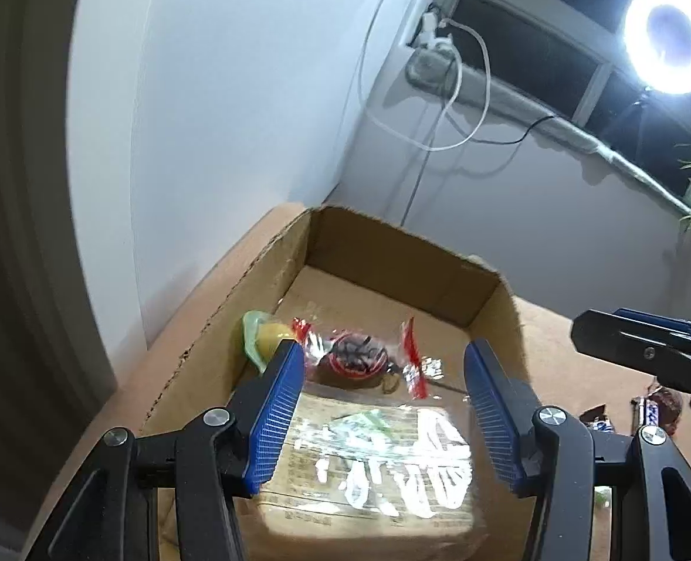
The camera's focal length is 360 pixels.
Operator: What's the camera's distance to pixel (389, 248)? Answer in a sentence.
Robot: Pixel (389, 248) sits about 11.2 inches away.
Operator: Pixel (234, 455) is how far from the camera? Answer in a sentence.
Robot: The depth is 2.9 inches.
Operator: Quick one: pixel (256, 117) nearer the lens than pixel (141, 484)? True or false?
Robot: false
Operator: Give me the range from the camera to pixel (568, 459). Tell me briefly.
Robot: 2.2 inches, roughly.
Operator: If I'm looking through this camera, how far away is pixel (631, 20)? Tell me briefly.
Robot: Somewhere near 16.8 inches.
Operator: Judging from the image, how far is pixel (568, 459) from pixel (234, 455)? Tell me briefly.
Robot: 2.8 inches
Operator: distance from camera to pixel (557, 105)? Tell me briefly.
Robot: 45.1 inches from the camera.
